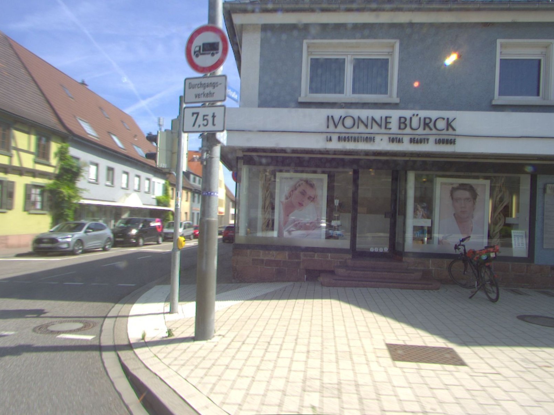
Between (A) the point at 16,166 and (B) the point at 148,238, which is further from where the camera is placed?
(B) the point at 148,238

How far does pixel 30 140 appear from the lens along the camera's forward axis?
727 inches

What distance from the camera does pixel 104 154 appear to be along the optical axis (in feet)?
81.6

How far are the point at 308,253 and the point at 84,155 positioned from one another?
19528 millimetres

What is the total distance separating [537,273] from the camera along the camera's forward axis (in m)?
7.40

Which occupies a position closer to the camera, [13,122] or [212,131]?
[212,131]

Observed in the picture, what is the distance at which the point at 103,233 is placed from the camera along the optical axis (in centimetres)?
1816

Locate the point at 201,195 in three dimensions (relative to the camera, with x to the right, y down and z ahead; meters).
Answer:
(-10.34, -1.63, 47.33)

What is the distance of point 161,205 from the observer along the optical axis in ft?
115

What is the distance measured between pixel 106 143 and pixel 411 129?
22621 mm

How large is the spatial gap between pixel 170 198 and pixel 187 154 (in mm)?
32277

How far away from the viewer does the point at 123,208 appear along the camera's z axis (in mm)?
28869

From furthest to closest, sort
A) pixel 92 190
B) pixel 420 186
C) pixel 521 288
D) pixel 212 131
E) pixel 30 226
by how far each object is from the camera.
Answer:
1. pixel 92 190
2. pixel 30 226
3. pixel 420 186
4. pixel 521 288
5. pixel 212 131

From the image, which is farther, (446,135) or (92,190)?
(92,190)

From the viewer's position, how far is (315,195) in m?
8.88

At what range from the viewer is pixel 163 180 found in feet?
117

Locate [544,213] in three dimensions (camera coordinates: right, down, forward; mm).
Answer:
(6053, 136, 7434)

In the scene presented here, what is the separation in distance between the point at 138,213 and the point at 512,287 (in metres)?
30.2

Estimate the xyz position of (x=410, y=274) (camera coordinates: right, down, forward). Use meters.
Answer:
(2.97, 1.43, 7.43)

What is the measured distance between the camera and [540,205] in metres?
7.47

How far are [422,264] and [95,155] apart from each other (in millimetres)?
23042

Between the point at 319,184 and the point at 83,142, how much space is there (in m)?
19.3

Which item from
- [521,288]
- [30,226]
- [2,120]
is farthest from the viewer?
[30,226]
